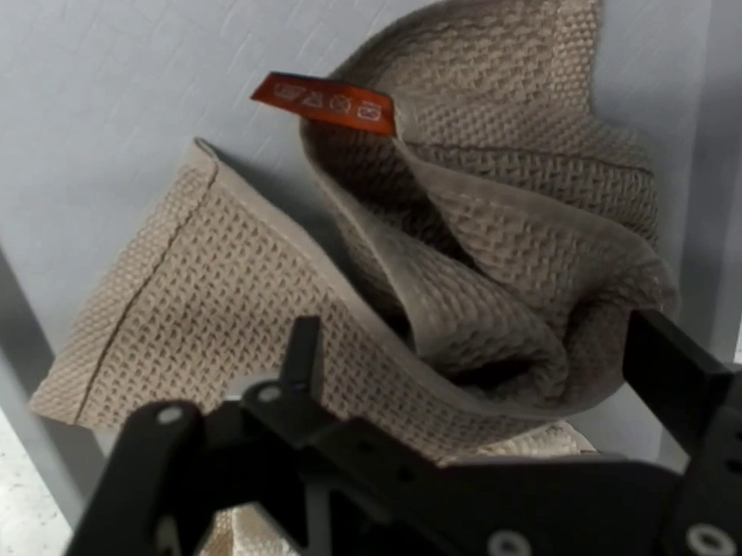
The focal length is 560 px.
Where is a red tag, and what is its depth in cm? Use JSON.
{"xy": [320, 99], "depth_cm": 16.1}
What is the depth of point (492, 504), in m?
0.077
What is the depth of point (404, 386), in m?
0.167
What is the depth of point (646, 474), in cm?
8.9
